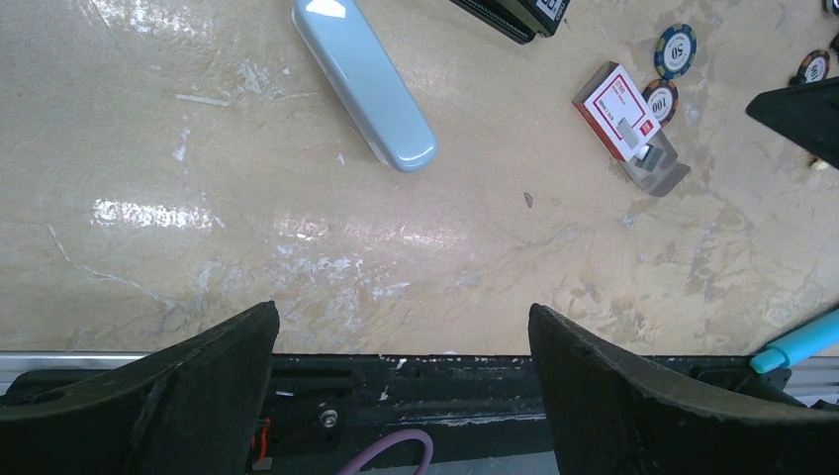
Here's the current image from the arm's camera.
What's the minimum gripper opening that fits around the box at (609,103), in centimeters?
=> 4
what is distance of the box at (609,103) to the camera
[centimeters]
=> 30
